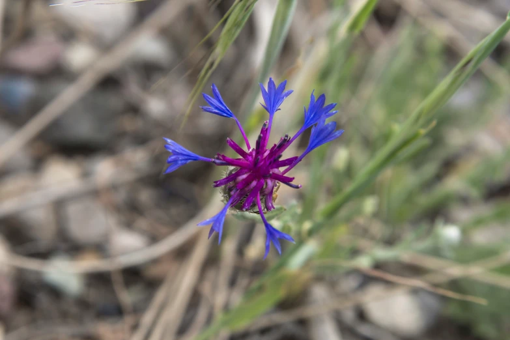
range the spiky petal at (271, 232) to the dried twig at (421, 286):
0.06 m.
the blue petal at (180, 156) camera distance:
0.14 m.
depth at the spiky petal at (271, 232):
0.14 m.
camera depth of the dried twig at (421, 286):
0.18 m.
